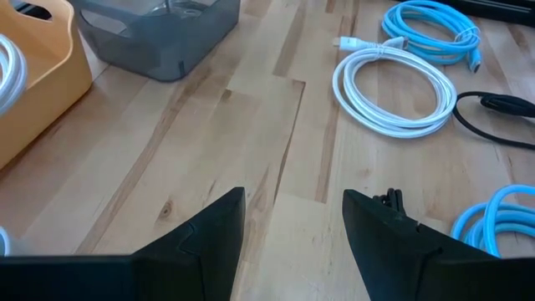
Q: For pointing straight at the orange bin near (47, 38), is the needed shift up or down in the camera frame?
A: Up
Q: Would a 0.1 metres advance of the TCP along its approach vector fall short of the orange bin? Reply YES or NO.
A: YES
Q: For alignment with the orange bin, what lateral step should the arm take?
A: 0.250 metres to the left
